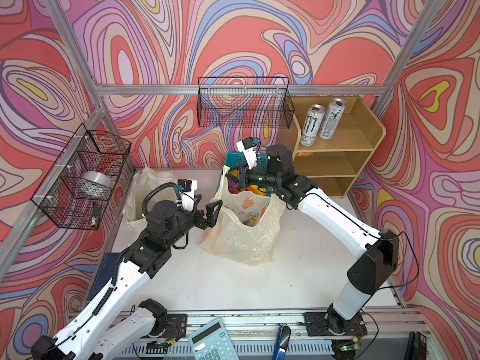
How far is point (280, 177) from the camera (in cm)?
58.7
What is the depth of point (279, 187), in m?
0.591
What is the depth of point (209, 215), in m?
0.609
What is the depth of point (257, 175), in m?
0.648
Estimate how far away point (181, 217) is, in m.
0.593
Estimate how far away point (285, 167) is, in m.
0.580
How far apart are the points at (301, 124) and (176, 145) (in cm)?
64.7
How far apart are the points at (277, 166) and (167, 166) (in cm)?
83.1
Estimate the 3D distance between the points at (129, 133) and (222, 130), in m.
0.467
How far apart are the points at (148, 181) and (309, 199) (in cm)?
67.5
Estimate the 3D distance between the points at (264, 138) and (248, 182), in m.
0.554
